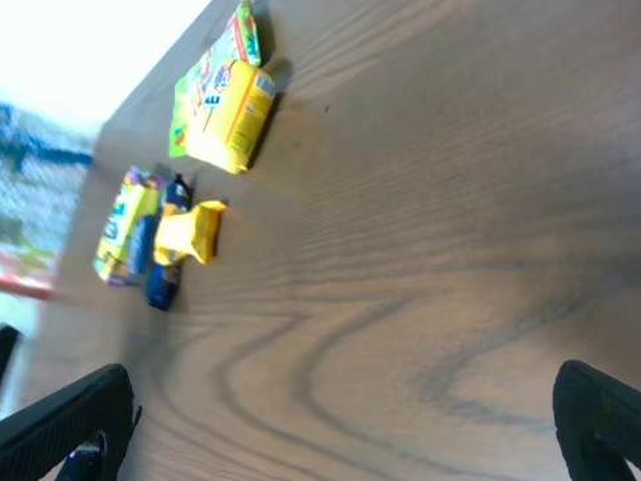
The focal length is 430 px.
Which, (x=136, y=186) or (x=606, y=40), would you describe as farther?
(x=136, y=186)

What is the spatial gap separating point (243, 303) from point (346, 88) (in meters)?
0.184

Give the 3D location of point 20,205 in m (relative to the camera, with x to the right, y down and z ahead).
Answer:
(-0.634, -0.075, 0.934)

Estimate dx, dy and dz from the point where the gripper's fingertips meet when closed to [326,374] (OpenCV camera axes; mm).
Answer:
(0, 45, 161)

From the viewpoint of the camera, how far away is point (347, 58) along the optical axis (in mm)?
339

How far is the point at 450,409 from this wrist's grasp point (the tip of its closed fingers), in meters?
0.120

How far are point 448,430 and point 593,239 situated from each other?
0.336 ft

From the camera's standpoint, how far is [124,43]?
31.68 inches

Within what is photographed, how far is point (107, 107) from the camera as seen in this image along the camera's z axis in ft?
3.174

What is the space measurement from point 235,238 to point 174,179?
0.458 feet

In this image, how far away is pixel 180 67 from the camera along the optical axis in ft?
2.206

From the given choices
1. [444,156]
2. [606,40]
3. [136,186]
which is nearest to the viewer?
[606,40]

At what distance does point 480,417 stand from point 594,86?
0.506ft

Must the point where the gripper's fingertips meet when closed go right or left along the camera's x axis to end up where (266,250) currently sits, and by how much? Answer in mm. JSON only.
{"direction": "left", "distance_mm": 45}

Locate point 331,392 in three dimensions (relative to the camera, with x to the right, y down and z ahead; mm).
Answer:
(7, 87, 249)

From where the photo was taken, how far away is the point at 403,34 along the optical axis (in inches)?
11.70

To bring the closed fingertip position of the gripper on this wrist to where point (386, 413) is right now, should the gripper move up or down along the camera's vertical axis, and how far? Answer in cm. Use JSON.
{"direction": "down", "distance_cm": 5.3}

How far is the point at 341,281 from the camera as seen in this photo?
271 mm

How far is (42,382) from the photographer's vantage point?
28.24 inches

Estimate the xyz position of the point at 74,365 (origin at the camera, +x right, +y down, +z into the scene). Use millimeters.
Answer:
(-346, 176, 619)

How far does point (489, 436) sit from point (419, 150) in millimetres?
155

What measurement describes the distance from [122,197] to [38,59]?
517 millimetres

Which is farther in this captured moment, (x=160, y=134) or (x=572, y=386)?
(x=160, y=134)

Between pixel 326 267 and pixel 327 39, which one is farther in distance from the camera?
pixel 327 39

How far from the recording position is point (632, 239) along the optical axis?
159 millimetres

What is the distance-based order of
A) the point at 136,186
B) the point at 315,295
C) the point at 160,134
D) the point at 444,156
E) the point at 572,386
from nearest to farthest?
the point at 572,386
the point at 444,156
the point at 315,295
the point at 136,186
the point at 160,134

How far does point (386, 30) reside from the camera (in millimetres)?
314
